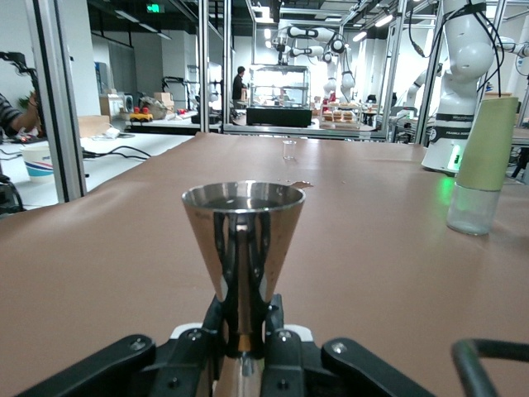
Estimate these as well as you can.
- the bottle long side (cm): 23.9
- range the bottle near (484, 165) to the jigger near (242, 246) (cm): 58.5
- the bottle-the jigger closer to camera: jigger
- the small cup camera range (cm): 128.6
